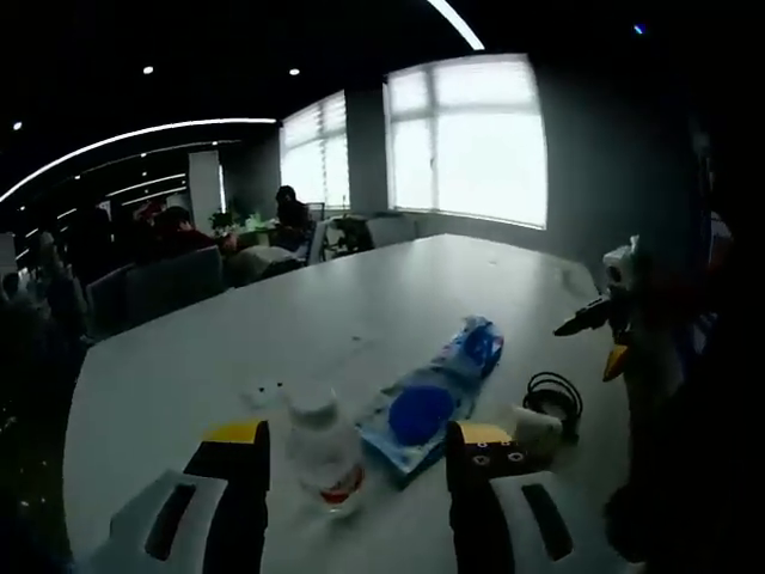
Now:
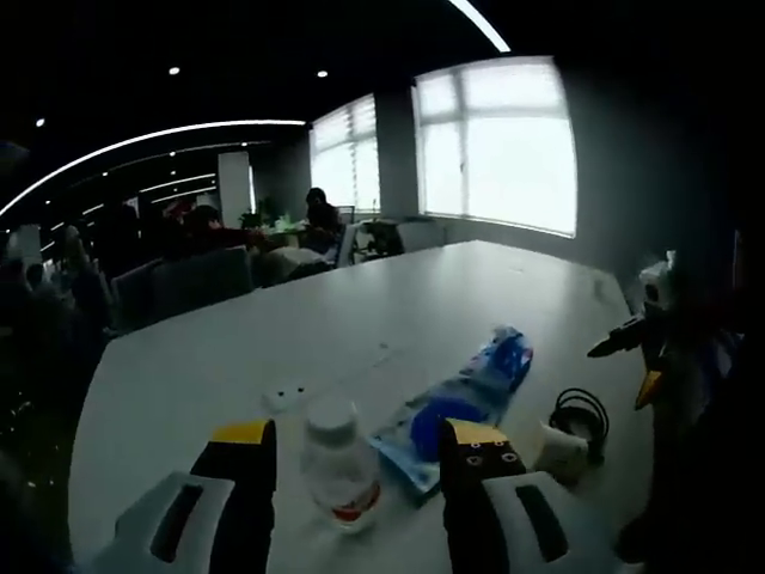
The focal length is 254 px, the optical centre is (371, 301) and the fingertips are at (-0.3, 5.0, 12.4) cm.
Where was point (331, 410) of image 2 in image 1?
[312, 394]
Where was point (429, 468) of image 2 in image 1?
[410, 451]
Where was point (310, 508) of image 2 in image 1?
[298, 494]
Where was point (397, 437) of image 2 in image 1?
[376, 423]
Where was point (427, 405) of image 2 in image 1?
[401, 393]
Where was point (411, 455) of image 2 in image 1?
[391, 439]
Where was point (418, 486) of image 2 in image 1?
[400, 467]
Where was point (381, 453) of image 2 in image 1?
[364, 440]
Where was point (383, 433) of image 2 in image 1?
[362, 421]
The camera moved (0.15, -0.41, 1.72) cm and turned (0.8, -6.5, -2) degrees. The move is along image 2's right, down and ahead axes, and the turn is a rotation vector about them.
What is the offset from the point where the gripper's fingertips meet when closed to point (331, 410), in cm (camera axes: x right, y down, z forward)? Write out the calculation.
Match in image 1: (312, 394)
Lens distortion: too large to triangulate
Estimated depth ≈ 14.6 cm
Right of the camera ≈ -2.5 cm
Down from the camera ≈ 6.7 cm
Offset = (right, down, depth) − fingertips = (-2.5, 6.7, 14.6) − (-0.3, 5.0, 12.4) = (-2.2, 1.7, 2.2) cm
Between the fingers? no
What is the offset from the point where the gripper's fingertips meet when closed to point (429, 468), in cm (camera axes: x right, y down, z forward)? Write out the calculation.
Match in image 1: (410, 451)
Lens distortion: too large to triangulate
Estimated depth ≈ 25.1 cm
Right of the camera ≈ 7.0 cm
Down from the camera ≈ 19.9 cm
Offset = (right, down, depth) − fingertips = (7.0, 19.9, 25.1) − (-0.3, 5.0, 12.4) = (7.3, 14.9, 12.7) cm
Between the fingers? no
